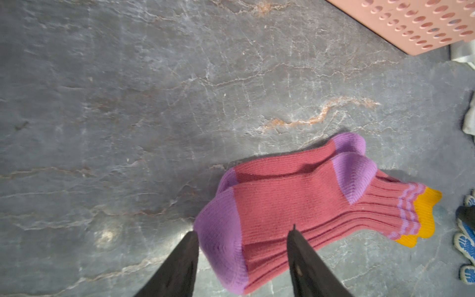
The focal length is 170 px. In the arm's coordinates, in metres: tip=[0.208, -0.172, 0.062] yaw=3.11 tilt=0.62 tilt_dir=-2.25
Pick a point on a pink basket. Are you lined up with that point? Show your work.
Pink basket: pixel (419, 25)
Where the gripper would land if lowered straight down: (216, 211)
Offset right in the image ≈ 0.216 m
Offset up in the image ≈ 0.176 m
Image right, in the arm's axes = (cos(yaw), sin(yaw)) = (cos(3.11), sin(3.11)) = (-1.000, 0.032)
Image up, in the arm's axes = (-sin(yaw), cos(yaw)) = (-0.032, -1.000)
Move = offset right × image right + offset up × image up = 0.216 × (-1.000, 0.032) + 0.176 × (-0.032, -1.000) = (-0.222, -0.169) m
New position = tip + move = (0.208, -0.172) + (-0.222, -0.169) = (-0.014, -0.341) m
Length of the move = √((-0.222)² + (-0.169)²) = 0.279 m
Lined up (within 0.02 m)? 0.279 ≥ 0.02, so no
